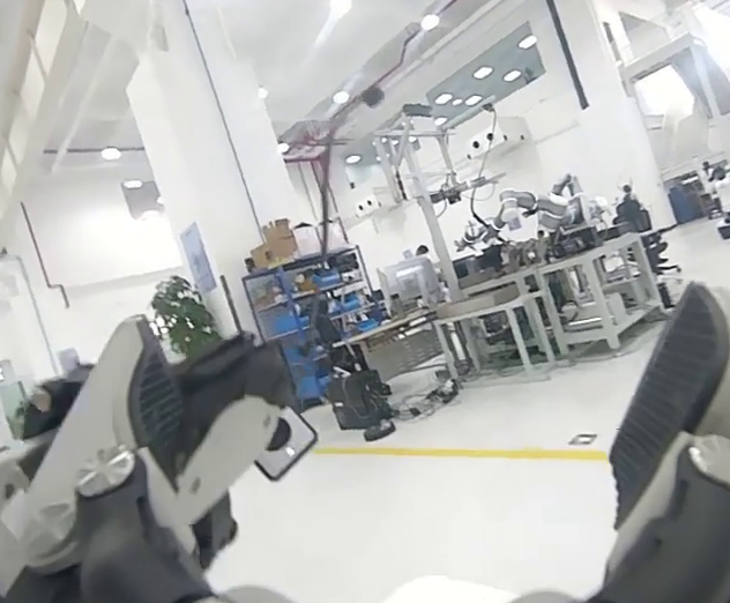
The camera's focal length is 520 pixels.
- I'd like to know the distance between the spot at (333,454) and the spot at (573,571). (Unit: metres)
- 2.335 metres
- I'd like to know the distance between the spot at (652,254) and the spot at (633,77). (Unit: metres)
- 2.798 metres
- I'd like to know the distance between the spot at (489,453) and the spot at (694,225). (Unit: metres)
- 4.870 metres
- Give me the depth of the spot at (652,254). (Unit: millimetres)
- 4378 millimetres
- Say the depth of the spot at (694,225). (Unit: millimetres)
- 5902 millimetres
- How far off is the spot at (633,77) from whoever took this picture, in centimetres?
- 585.0 centimetres
